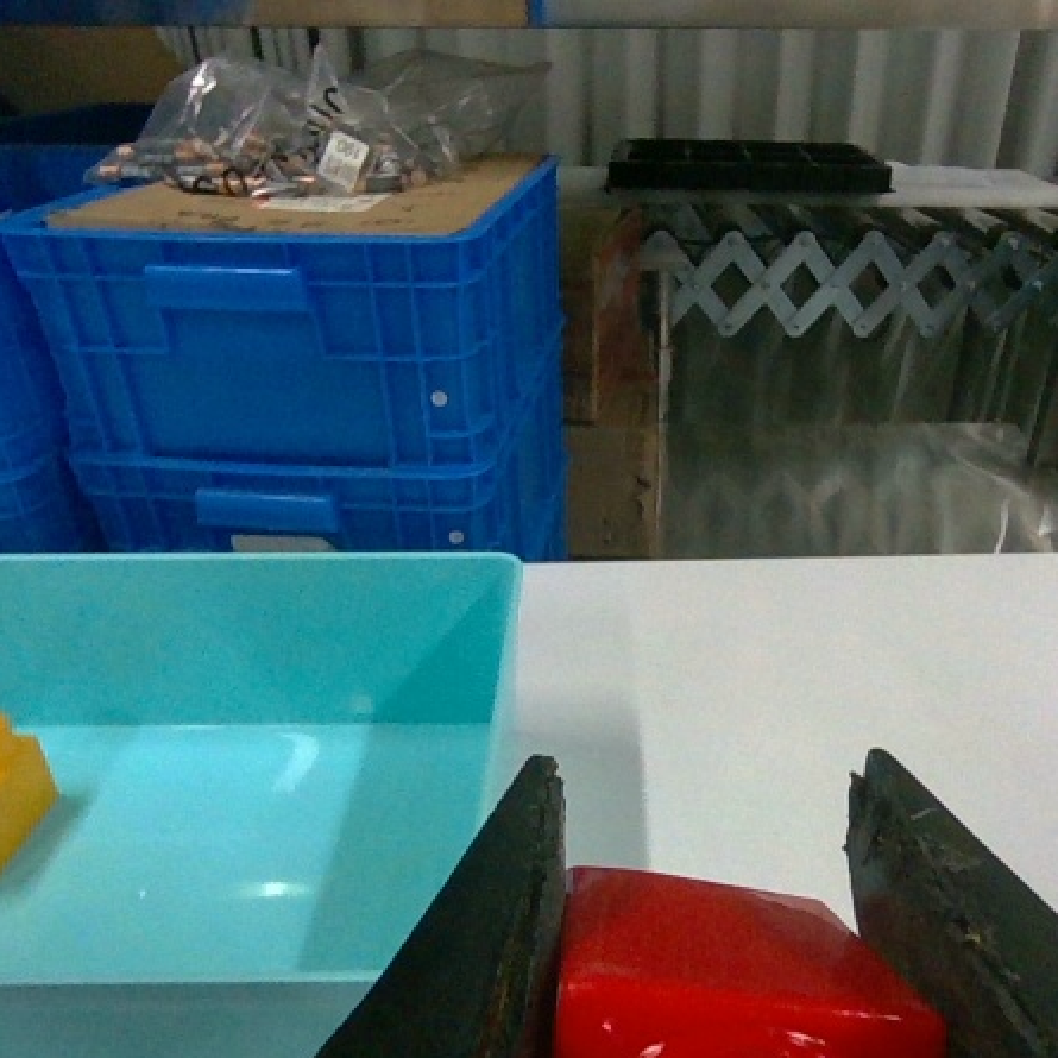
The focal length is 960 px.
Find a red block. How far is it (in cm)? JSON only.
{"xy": [733, 1011], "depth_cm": 7.6}
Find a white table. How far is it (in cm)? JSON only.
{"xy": [983, 690], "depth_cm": 54.8}
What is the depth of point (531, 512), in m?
0.841
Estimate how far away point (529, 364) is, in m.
0.819
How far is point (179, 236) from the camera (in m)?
0.603
